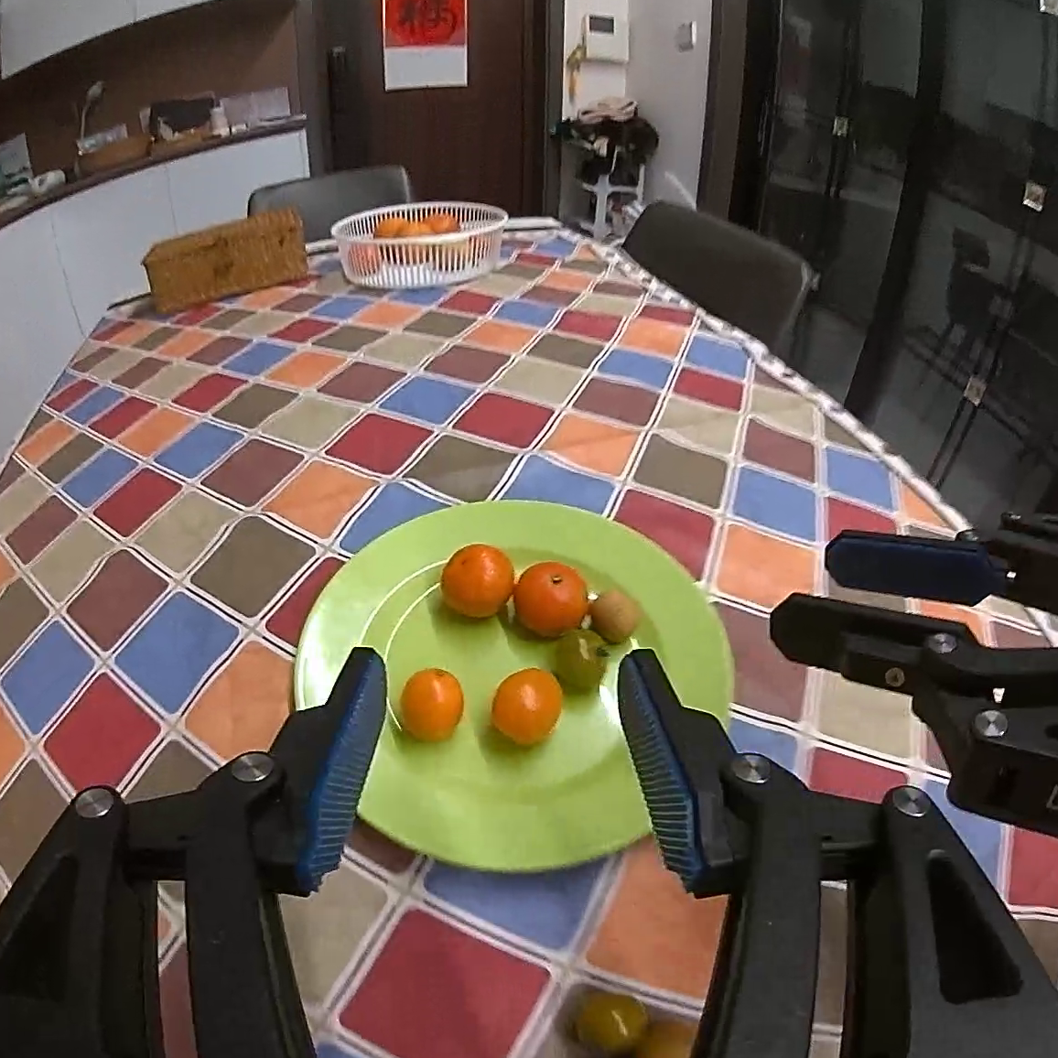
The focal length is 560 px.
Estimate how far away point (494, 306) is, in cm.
66.2
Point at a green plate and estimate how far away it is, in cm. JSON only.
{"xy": [469, 799], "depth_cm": 22.5}
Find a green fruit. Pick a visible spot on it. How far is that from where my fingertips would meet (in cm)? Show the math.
Where the fingertips would meet: at (501, 665), depth ≈ 13.1 cm
Green fruit: at (581, 658), depth ≈ 26.4 cm
Forward = object depth - fingertip depth = 26.4 - 13.1 = 13.3 cm
Right of the fingertips ≈ 3.9 cm
Down from the fingertips ≈ 3.2 cm
Straight-line distance = sqrt(forward^2 + right^2 + down^2) = sqrt(13.3^2 + 3.9^2 + 3.2^2) = 14.2 cm
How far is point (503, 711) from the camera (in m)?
0.24
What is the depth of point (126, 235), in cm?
134.5
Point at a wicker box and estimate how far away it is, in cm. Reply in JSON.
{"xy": [261, 249], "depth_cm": 71.8}
